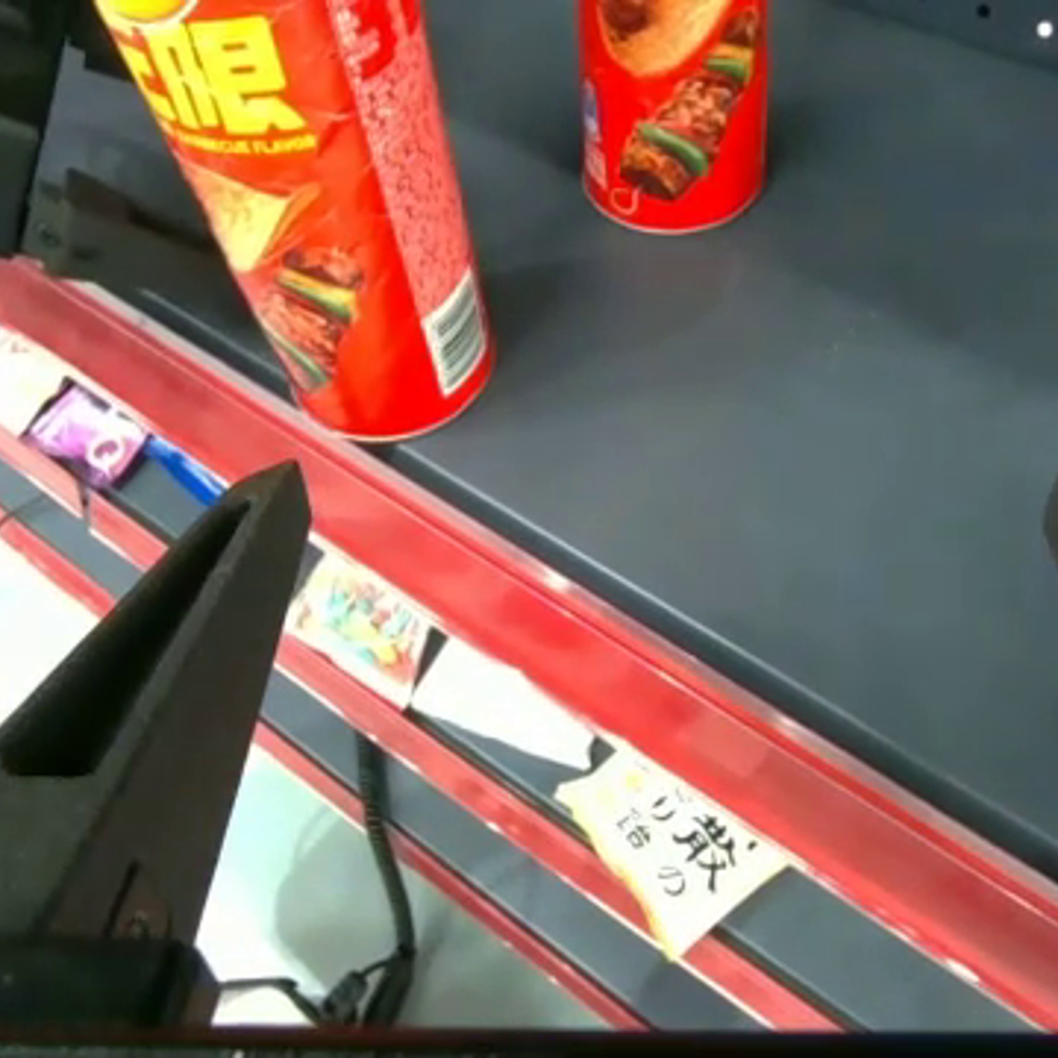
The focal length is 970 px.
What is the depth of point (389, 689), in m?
0.692
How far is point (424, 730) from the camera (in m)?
0.693
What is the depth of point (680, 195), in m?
0.327
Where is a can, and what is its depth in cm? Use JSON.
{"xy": [286, 83], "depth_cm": 19.6}
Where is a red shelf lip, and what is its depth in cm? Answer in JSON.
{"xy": [965, 900], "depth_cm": 24.0}
